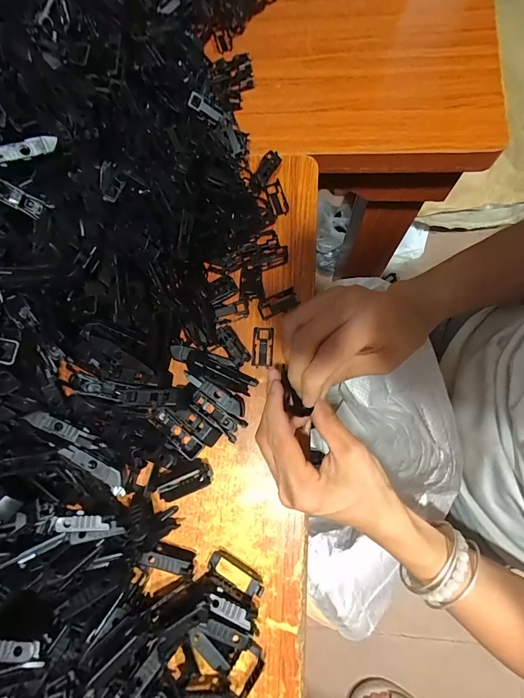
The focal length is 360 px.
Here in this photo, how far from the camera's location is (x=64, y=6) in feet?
1.120

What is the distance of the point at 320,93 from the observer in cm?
40.6

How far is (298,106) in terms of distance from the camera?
0.405m

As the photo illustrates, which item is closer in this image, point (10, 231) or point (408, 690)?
point (10, 231)

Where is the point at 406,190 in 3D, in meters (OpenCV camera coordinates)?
(0.190, -0.208, 0.469)

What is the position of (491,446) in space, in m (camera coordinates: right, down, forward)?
(0.197, 0.084, 0.305)

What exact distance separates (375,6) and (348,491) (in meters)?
0.561

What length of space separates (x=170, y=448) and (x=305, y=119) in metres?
0.383

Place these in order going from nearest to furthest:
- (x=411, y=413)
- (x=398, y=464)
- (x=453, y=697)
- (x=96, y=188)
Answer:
(x=96, y=188)
(x=411, y=413)
(x=398, y=464)
(x=453, y=697)

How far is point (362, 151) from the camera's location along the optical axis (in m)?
0.389

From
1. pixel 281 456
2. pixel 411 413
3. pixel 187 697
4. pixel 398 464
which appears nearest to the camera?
pixel 281 456

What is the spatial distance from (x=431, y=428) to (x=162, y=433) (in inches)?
10.24

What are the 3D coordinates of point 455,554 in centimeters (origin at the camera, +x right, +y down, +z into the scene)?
(14.3, 15.2, 26.3)

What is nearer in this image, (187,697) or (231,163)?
(187,697)

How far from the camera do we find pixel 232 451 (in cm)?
33.4

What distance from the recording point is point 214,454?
1.096ft

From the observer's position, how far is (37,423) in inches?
11.63

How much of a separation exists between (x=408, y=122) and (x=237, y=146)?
194 mm

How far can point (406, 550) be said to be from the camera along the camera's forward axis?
25.4cm

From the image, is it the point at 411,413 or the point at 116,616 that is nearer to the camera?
the point at 116,616

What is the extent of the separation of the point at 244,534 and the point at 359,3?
0.615 meters

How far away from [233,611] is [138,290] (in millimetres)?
284

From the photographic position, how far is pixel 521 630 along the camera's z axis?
253mm
